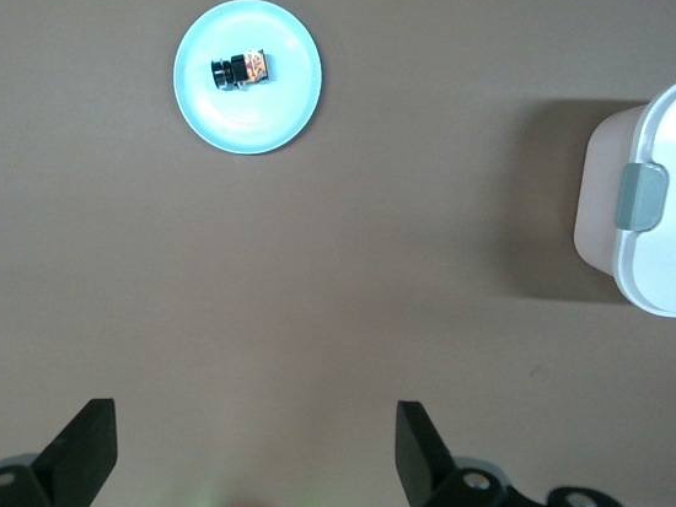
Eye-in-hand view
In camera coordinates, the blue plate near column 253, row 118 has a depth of 24.1 inches.
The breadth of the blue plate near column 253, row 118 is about 7.3 inches.
